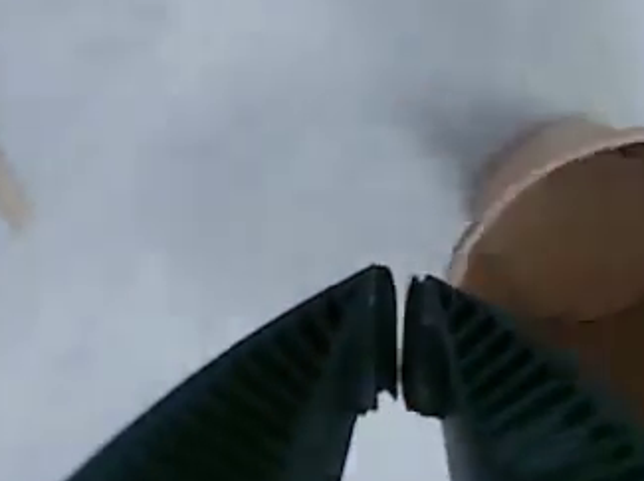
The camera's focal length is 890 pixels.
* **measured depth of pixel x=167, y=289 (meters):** 0.251
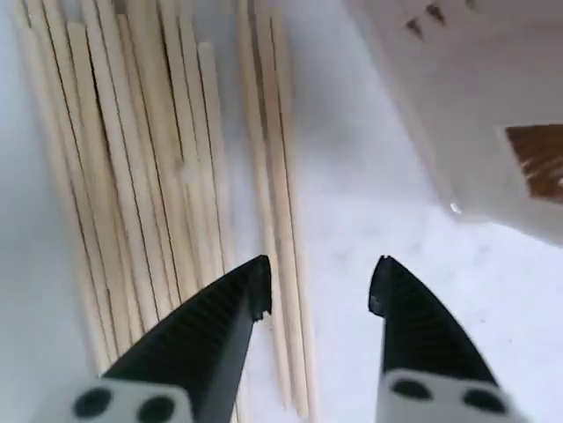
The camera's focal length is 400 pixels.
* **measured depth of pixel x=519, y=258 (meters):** 0.182
